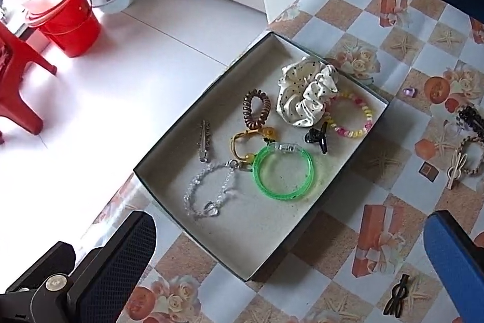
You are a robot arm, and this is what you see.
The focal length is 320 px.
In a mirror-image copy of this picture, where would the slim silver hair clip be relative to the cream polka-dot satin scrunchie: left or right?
Right
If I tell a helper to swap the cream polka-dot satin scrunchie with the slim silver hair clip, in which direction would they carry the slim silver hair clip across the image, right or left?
Right
